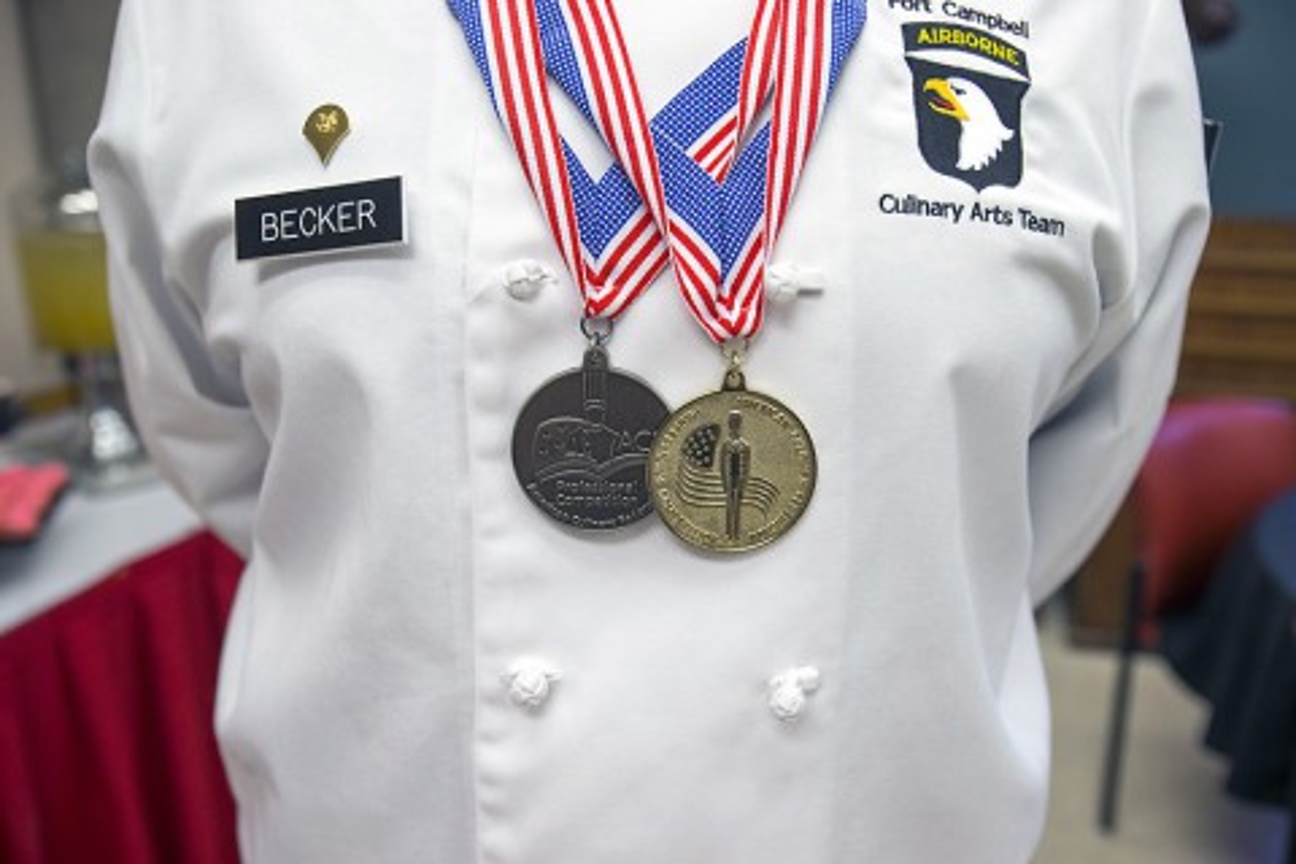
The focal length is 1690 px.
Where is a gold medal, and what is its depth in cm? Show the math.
Location: (733, 468)
Opposite edges: (676, 533), (787, 406)
Size in pixels = √((787 − 676)² + (533 − 406)²) = 169 px
True size ≈ 6.8 cm
Depth = focal length × true size / size in pixels = 1690 × 6.8 / 169 = 68.0 cm
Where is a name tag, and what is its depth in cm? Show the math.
Location: (319, 220)
Opposite edges: (236, 230), (403, 209)
Size in pixels = √((403 − 236)² + (230 − 209)²) = 168 px
True size ≈ 6.9 cm
Depth = focal length × true size / size in pixels = 1690 × 6.9 / 168 = 69.4 cm
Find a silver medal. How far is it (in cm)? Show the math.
Location: (589, 446)
Opposite edges: (579, 527), (600, 346)
Size in pixels = √((600 − 579)² + (527 − 346)²) = 182 px
True size ≈ 7.3 cm
Depth = focal length × true size / size in pixels = 1690 × 7.3 / 182 = 67.8 cm
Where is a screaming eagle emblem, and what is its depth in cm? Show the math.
Location: (967, 101)
Opposite edges: (943, 25), (992, 184)
Size in pixels = √((992 − 943)² + (184 − 25)²) = 166 px
True size ≈ 7.0 cm
Depth = focal length × true size / size in pixels = 1690 × 7.0 / 166 = 71.3 cm
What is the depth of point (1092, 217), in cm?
71.7
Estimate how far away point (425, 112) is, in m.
0.685
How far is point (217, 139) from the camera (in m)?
0.715
